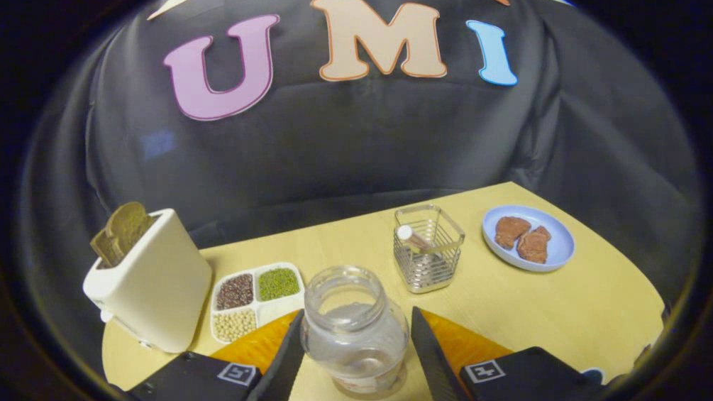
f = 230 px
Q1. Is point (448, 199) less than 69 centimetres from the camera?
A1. yes

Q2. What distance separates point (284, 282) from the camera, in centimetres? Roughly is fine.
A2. approximately 30 centimetres

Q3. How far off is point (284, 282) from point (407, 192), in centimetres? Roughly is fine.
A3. approximately 45 centimetres

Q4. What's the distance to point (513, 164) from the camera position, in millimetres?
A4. approximately 703 millimetres

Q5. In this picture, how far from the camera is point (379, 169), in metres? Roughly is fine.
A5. approximately 0.60 metres

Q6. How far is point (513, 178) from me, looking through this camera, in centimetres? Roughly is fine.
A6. approximately 73 centimetres

